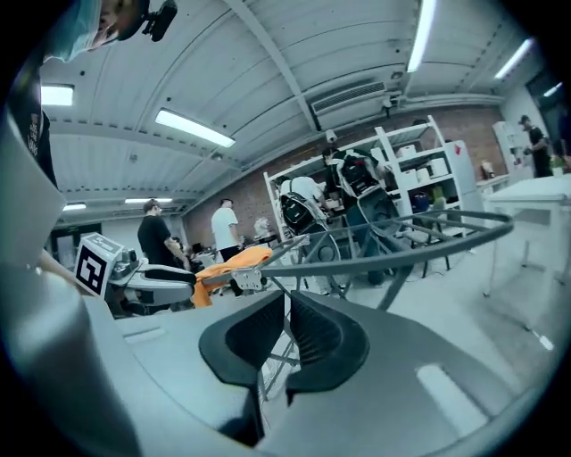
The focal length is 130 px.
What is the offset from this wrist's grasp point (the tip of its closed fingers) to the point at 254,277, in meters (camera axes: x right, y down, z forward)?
(-0.066, 0.061, 0.177)

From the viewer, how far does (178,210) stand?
4.267 metres

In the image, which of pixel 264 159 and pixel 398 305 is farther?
pixel 264 159

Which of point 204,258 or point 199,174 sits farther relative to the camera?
point 199,174

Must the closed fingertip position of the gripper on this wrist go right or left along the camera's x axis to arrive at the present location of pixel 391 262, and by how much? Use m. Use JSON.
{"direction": "right", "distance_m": 0.170}

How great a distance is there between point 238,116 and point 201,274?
7.876 ft

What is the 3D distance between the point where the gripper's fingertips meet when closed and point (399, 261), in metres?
0.195

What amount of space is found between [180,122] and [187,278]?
1.923 m

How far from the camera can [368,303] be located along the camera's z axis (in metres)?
1.120

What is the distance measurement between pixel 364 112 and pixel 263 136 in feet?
6.571

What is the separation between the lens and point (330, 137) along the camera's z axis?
1.838 meters

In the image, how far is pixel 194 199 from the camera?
13.308 feet

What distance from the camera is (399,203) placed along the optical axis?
153.0cm

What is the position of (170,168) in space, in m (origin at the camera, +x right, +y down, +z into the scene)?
(-2.554, -1.252, 2.276)

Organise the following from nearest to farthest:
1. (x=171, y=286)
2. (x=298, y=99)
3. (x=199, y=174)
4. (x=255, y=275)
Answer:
(x=171, y=286), (x=255, y=275), (x=298, y=99), (x=199, y=174)

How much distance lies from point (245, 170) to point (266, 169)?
1.770ft

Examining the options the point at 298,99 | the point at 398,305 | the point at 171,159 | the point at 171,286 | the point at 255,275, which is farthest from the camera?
the point at 171,159

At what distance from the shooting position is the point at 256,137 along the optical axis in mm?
2455

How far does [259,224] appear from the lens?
2649 millimetres

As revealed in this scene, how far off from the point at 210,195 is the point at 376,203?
4.131 metres

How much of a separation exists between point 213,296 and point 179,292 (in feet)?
9.466

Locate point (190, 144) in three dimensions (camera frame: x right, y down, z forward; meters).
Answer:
(-1.776, -1.487, 1.933)

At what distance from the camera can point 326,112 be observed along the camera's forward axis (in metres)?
1.796

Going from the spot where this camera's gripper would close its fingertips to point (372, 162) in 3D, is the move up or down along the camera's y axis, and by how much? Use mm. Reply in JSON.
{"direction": "up", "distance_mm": 650}

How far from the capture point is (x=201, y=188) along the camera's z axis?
381.8cm

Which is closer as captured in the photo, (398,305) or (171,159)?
(398,305)

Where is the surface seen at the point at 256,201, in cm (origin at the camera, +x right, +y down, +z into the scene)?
(-75.5, -58.7, 319.4)
